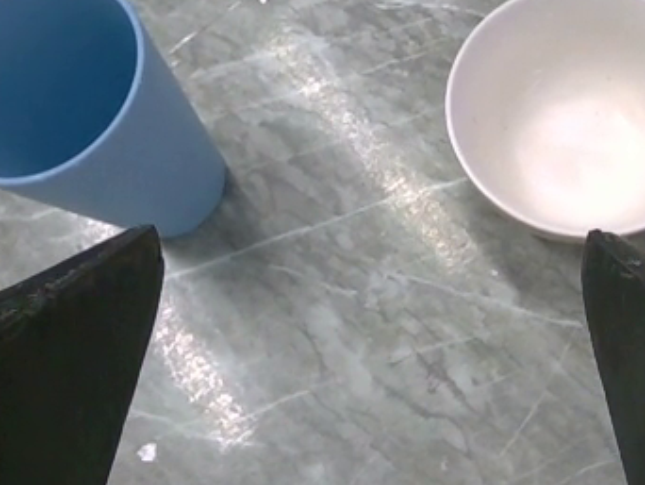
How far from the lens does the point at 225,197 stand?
15.37 inches

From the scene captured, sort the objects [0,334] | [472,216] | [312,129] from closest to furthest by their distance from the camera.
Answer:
[0,334] → [472,216] → [312,129]

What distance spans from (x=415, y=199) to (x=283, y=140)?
78 millimetres

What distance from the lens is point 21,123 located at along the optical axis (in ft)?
1.078

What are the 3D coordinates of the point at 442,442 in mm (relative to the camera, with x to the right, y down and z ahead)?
(54, 88, 338)

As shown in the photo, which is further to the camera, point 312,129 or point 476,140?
point 312,129

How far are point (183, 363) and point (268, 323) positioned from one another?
0.045 metres

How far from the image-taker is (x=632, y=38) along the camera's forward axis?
31.6 cm

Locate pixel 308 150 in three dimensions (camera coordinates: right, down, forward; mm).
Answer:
(-7, -48, 387)

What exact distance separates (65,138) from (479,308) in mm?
210

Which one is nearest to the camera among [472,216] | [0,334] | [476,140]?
[0,334]

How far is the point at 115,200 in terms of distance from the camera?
0.310m

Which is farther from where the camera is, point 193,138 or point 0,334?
point 193,138

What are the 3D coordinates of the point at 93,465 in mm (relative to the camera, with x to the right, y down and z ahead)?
(-36, 35, 127)

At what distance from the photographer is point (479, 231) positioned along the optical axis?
1.171 ft

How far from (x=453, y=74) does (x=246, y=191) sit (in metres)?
0.131

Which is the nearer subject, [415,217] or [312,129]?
[415,217]

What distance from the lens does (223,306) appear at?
37.6 cm

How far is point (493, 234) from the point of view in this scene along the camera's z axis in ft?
1.164

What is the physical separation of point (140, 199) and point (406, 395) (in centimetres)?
14.7

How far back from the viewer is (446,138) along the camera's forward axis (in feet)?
1.220

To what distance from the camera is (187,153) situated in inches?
13.19

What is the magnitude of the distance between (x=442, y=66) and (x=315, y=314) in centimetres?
14.3
